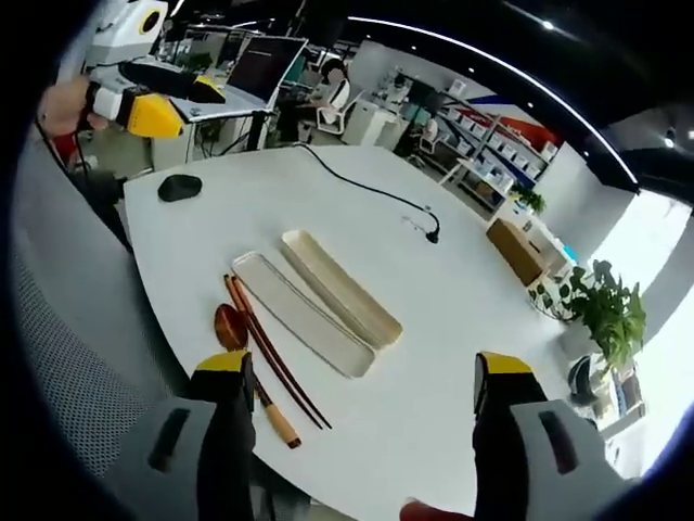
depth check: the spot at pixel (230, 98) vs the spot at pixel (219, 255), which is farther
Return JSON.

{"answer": "spot at pixel (230, 98)"}

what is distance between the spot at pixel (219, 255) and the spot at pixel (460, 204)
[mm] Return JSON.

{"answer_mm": 1030}

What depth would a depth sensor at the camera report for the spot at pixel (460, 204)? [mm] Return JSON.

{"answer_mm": 1014}

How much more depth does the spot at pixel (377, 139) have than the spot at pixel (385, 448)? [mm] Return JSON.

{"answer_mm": 4031}

